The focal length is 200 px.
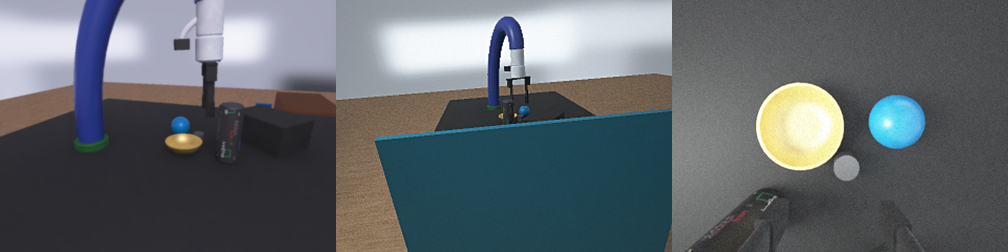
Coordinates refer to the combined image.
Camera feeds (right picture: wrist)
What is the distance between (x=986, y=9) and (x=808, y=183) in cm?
30.0

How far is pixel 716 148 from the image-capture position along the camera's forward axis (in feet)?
0.785

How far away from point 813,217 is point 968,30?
29.4 centimetres

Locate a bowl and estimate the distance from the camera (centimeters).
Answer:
(800, 126), 23.7 centimeters

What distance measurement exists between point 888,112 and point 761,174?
0.547ft

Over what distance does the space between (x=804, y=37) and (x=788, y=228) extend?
0.234 metres

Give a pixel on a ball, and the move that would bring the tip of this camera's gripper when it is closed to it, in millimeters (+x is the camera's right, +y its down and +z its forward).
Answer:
[897, 121], offset (58, -70, 37)

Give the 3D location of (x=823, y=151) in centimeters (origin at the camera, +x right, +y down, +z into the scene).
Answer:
(-1.9, 2.9, 22.8)

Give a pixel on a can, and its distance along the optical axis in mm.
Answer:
(736,224), 153 mm

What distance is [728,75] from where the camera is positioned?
0.781ft

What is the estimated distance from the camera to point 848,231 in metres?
0.245

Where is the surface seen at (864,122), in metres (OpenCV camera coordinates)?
(0.029, -0.005, 0.243)

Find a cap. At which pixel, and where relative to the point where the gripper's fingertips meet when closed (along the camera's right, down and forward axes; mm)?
[845, 166], offset (11, -22, 65)

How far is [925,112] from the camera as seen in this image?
244mm

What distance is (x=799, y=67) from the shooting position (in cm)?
24.0

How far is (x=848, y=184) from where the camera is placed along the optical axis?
244 mm

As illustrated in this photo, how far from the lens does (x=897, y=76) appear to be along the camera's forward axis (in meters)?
0.243

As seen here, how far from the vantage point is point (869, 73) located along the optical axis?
0.793 feet
